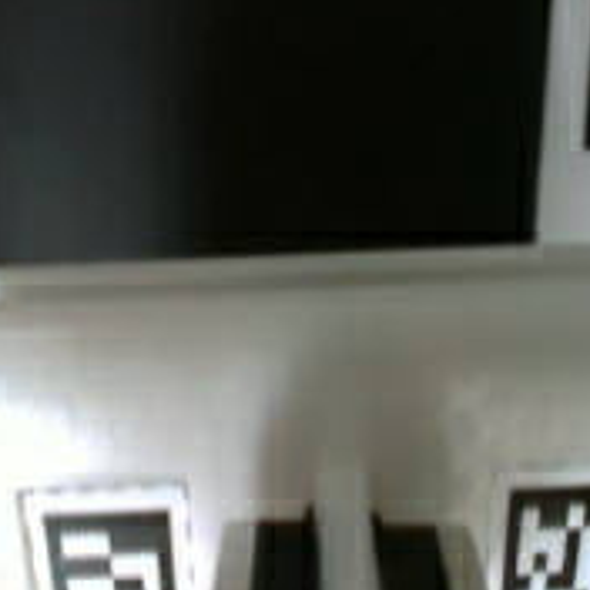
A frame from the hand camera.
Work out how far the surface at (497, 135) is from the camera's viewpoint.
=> 0.135 m.
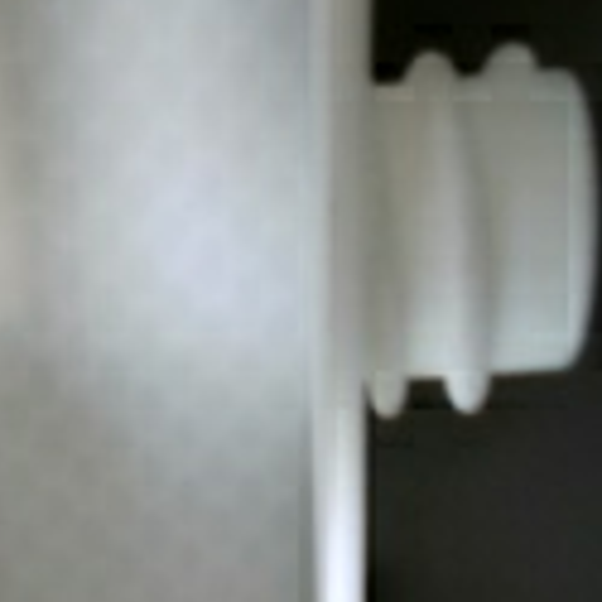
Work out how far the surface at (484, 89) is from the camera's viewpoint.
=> 0.086 m.
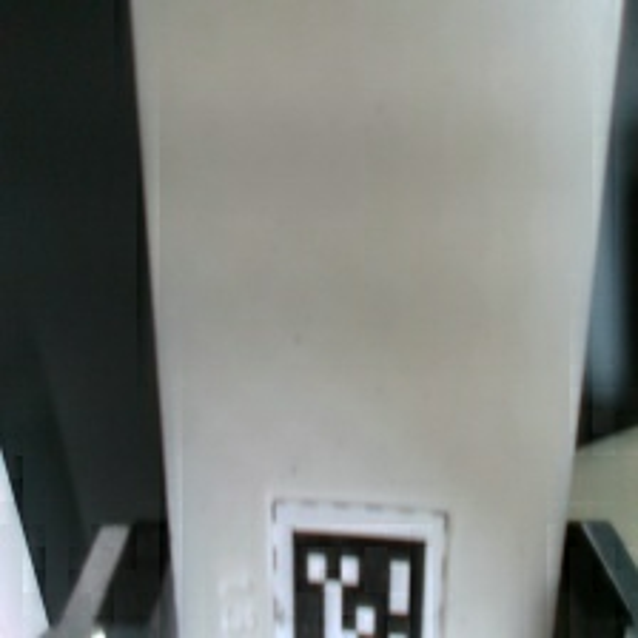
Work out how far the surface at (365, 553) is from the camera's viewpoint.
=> 0.069 m.
